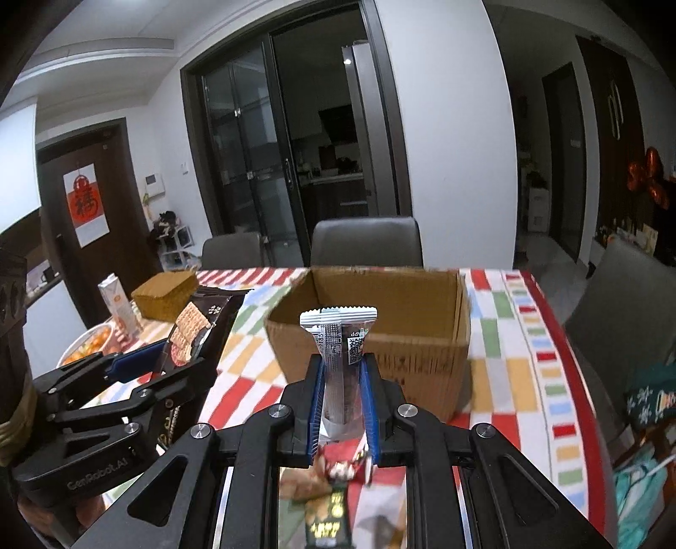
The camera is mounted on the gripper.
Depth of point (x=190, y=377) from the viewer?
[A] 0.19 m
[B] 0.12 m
B
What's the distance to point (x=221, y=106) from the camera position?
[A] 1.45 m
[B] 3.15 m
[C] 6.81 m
A
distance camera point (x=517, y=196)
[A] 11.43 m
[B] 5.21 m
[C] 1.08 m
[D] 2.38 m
C
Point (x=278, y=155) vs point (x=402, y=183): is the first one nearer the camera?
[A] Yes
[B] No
B
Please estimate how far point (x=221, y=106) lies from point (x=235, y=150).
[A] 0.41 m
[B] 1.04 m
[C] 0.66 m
A
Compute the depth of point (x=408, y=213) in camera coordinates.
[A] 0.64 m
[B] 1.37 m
B
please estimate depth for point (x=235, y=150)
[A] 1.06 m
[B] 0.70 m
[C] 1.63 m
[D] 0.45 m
C
